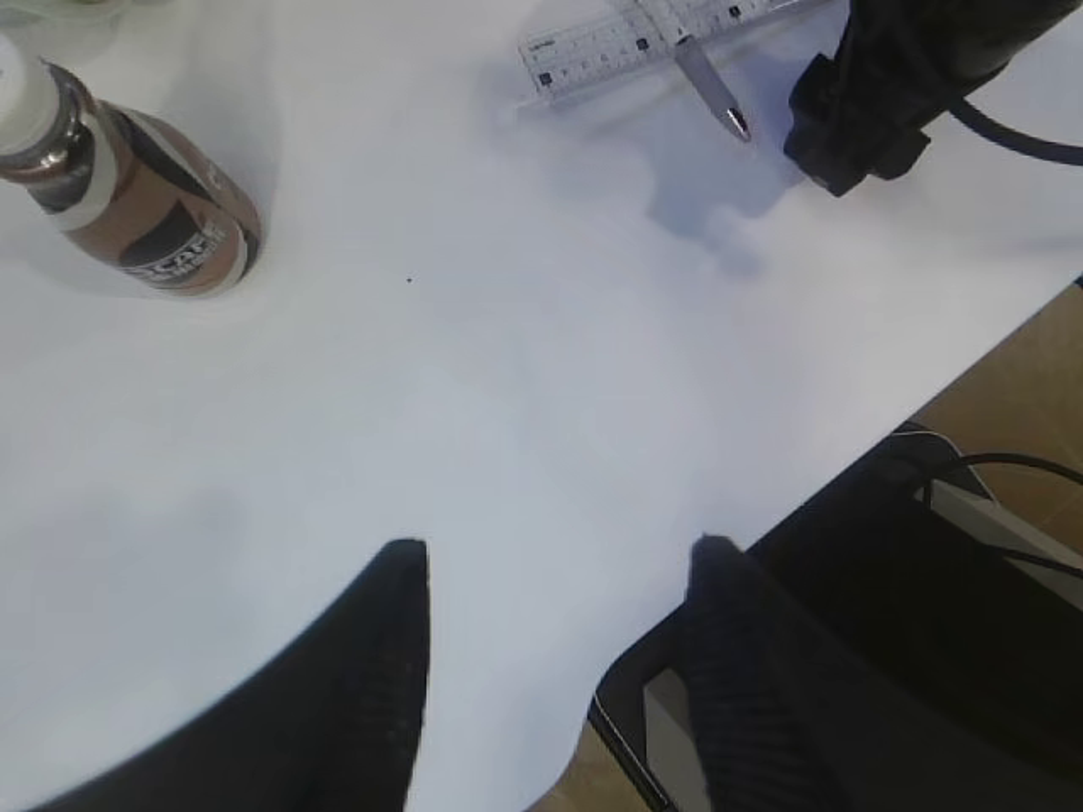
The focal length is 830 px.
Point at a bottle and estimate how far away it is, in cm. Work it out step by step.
Position in the image: (132, 193)
Opposite edges: (76, 243), (145, 115)
Apparent size = √((145 − 76)² + (243 − 115)²) = 145 px
Physical size ≈ 5.0 cm
Depth = focal length × physical size / apparent size = 830 × 5.0 / 145 = 28.6 cm
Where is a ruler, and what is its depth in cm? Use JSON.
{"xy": [569, 60], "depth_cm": 39.8}
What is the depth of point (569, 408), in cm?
38.1
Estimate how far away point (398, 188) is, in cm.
38.9
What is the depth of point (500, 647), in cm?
37.0
